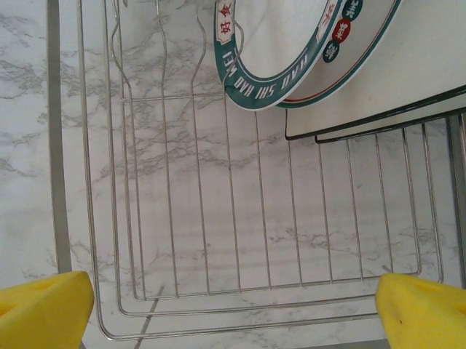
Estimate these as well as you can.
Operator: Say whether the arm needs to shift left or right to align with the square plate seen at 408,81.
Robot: right
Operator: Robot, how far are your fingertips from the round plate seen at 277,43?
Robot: approx. 0.198 m
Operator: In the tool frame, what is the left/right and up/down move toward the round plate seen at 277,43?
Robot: right: 0.033 m, up: 0.073 m
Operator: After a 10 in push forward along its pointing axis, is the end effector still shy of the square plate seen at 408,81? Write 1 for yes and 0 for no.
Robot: 0
